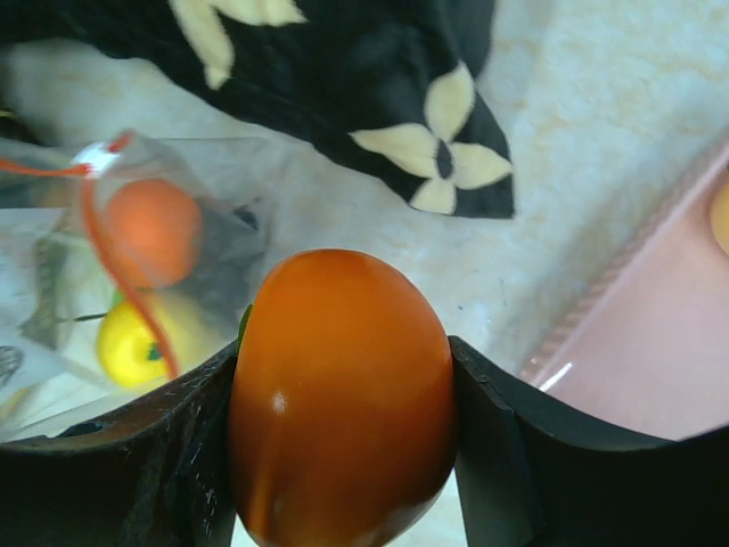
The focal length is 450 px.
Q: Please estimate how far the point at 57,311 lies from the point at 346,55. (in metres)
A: 0.251m
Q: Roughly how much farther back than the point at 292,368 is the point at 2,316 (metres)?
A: 0.146m
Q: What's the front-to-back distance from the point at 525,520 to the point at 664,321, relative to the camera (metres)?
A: 0.298m
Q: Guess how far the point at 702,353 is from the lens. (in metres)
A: 0.362m
